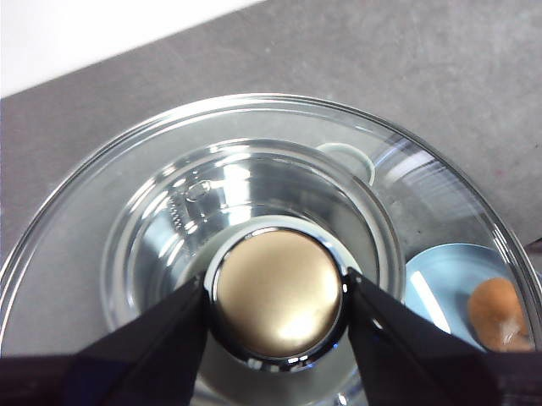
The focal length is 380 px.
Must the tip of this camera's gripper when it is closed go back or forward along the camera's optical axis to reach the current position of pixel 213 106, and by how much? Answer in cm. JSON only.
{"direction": "forward", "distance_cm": 4.5}

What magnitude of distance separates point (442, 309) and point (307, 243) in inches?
14.56

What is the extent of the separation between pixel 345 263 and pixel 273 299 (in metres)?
0.026

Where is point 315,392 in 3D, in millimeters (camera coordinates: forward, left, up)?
(121, -12, -59)

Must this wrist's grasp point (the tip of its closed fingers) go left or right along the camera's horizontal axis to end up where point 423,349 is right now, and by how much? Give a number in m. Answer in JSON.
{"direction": "right", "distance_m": 0.030}

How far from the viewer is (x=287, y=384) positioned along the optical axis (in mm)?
119

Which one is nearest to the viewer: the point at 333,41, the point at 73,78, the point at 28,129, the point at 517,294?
the point at 517,294

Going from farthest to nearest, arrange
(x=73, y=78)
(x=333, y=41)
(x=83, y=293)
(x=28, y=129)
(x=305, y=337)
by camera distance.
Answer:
(x=333, y=41)
(x=73, y=78)
(x=28, y=129)
(x=83, y=293)
(x=305, y=337)

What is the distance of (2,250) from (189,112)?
41.0 cm

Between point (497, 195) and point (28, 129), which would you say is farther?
point (28, 129)

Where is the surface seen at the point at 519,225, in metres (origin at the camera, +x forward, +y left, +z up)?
(0.491, -0.307, -0.028)

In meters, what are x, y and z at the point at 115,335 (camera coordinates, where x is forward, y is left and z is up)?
(0.088, 0.037, -0.030)

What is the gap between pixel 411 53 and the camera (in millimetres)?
662

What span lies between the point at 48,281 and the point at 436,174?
1.619 ft

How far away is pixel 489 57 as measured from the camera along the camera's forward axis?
26.09 inches

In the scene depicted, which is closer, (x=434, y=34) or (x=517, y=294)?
(x=517, y=294)

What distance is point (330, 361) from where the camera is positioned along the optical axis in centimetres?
12.2

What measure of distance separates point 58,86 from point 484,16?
0.760 m

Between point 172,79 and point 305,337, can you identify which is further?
point 172,79

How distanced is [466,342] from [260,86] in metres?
0.571

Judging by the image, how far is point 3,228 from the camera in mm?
471

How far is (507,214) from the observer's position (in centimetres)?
49.9

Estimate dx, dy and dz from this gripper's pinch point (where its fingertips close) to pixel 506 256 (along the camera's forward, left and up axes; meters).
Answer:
(0.023, -0.093, 0.005)

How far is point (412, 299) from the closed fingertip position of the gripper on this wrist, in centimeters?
34.1

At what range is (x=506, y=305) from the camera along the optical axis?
383mm

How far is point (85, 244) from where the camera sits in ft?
1.712

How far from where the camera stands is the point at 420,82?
24.61 inches
